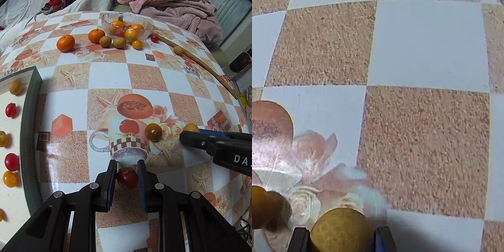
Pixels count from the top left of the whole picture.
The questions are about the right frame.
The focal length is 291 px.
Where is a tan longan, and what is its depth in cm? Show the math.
Pixel: (341, 240)
Edge pixels: (310, 240), (372, 240)
Span in the image = 372 - 310 = 62 px
Actual span ≈ 2.4 cm
Distance from the camera = focal length · actual span / span in the image = 291 · 2.4 / 62 = 11.3 cm
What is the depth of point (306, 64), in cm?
16.7
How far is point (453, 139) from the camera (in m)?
0.133
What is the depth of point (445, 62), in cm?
14.2
